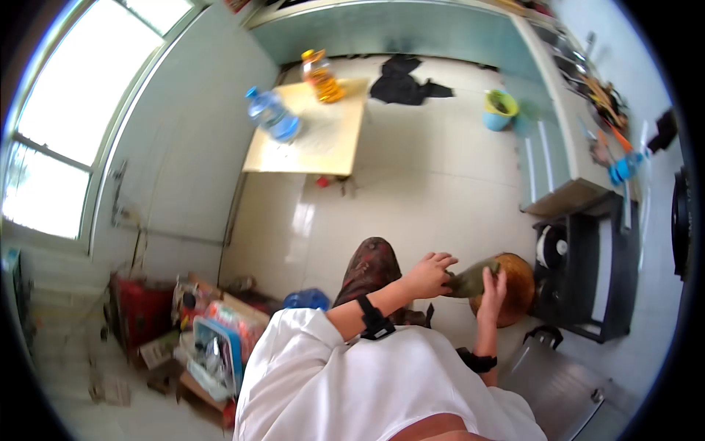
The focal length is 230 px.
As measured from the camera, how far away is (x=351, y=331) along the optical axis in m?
0.369

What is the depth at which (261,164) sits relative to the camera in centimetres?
123.8

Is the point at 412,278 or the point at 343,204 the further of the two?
the point at 343,204

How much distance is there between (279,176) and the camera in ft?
5.826

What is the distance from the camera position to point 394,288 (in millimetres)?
400

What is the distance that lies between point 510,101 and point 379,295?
5.052 ft

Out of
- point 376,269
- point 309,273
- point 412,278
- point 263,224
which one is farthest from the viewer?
point 263,224

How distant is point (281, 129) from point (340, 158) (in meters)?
0.400

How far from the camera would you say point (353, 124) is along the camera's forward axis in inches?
44.56

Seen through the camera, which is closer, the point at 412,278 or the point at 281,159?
the point at 412,278

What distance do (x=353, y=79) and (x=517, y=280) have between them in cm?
148.1

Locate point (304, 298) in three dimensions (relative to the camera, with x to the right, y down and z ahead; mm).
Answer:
(-233, 441, 1251)

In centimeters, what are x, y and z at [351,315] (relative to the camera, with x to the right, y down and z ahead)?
(1.2, 16.2, 37.4)

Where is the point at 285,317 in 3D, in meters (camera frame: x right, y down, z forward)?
(-0.099, 0.157, 0.345)

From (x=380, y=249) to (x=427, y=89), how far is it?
4.798 ft

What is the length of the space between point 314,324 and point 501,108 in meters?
1.622

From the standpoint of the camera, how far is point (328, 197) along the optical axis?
58.30 inches

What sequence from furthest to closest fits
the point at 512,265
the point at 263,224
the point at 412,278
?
the point at 263,224 → the point at 512,265 → the point at 412,278

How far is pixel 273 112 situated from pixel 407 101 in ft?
3.377

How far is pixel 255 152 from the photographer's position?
1259mm

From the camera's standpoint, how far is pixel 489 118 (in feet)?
3.875

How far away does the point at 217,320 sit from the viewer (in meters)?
0.811

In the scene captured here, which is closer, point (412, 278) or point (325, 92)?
point (412, 278)
